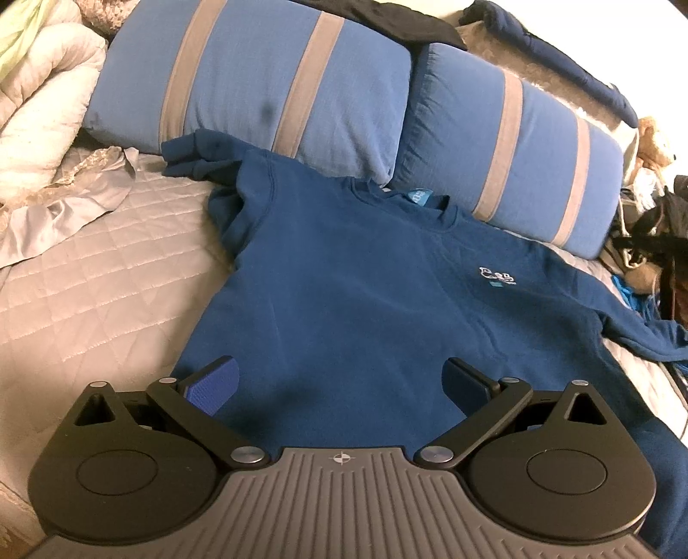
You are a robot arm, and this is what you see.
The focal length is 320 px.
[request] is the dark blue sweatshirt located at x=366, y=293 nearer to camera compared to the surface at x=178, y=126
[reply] yes
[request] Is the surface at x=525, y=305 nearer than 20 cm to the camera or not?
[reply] no
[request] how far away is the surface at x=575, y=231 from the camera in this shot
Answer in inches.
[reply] 20.9 in.
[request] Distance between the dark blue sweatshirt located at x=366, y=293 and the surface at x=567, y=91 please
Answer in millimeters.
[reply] About 707 mm.
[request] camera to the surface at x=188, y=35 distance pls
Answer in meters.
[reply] That's 0.334 m.
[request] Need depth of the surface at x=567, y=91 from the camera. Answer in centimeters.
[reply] The surface at x=567, y=91 sits about 49.2 cm away.
